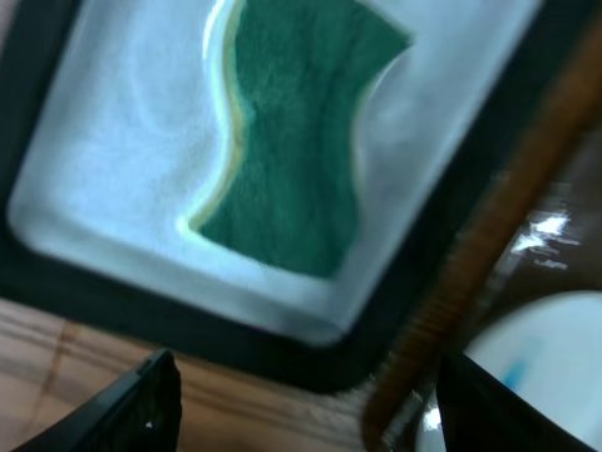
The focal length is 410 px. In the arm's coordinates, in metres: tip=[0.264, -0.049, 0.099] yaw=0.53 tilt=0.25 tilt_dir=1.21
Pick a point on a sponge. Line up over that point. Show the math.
Sponge: pixel (290, 139)
Where the gripper would land: (268, 242)
Error right in the image ≈ 0.009 m
Error up in the image ≈ 0.045 m
Image right, in the arm's axes = (cos(yaw), sin(yaw)) = (cos(0.53), sin(0.53)) = (0.863, 0.506)
Image up, in the arm's axes = (-sin(yaw), cos(yaw)) = (-0.506, 0.863)
Move = error right × image right + error up × image up = 0.009 × (0.863, 0.506) + 0.045 × (-0.506, 0.863) = (-0.015, 0.043) m
New position = tip + move = (0.264, -0.049) + (-0.015, 0.043) = (0.249, -0.006) m
Length of the move = √((-0.015)² + 0.043²) = 0.046 m
Lined up before the move (within 0.02 m)? 0.046 ≥ 0.02, so no
